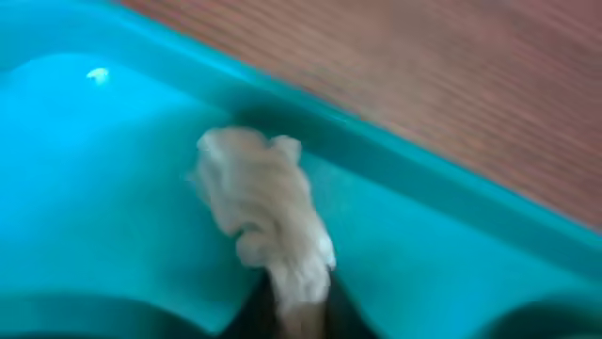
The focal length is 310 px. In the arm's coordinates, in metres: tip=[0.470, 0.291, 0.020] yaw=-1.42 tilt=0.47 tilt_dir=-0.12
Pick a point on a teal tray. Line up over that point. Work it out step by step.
Teal tray: pixel (94, 188)
Where the gripper would land: (297, 280)
Gap right in the image ≈ -0.073 m
Gap up in the image ≈ 0.028 m
Image right, in the arm's axes = (cos(yaw), sin(yaw)) = (cos(-1.42), sin(-1.42)) = (0.150, -0.989)
Image up, in the arm's axes = (-sin(yaw), cos(yaw)) = (0.989, 0.150)
Move = gap right × image right + gap up × image up = -0.073 × (0.150, -0.989) + 0.028 × (0.989, 0.150) = (0.017, 0.076) m
Goal = tip + move = (0.470, 0.291) + (0.017, 0.076) = (0.487, 0.367) m
Length of the move = √(0.017² + 0.076²) = 0.078 m
Lined up before moving (within 0.02 m)? 0.078 ≥ 0.02, so no
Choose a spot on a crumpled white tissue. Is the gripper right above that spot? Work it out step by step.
Crumpled white tissue: pixel (263, 212)
Where the gripper would land: (297, 280)
Gap right in the image ≈ -0.010 m
Gap up in the image ≈ 0.021 m
Image right, in the arm's axes = (cos(yaw), sin(yaw)) = (cos(-1.42), sin(-1.42)) = (0.150, -0.989)
Image up, in the arm's axes = (-sin(yaw), cos(yaw)) = (0.989, 0.150)
Move = gap right × image right + gap up × image up = -0.010 × (0.150, -0.989) + 0.021 × (0.989, 0.150) = (0.019, 0.013) m
Goal = tip + move = (0.470, 0.291) + (0.019, 0.013) = (0.489, 0.304) m
Length of the move = √(0.019² + 0.013²) = 0.023 m
Lined up (within 0.02 m)? 0.023 ≥ 0.02, so no
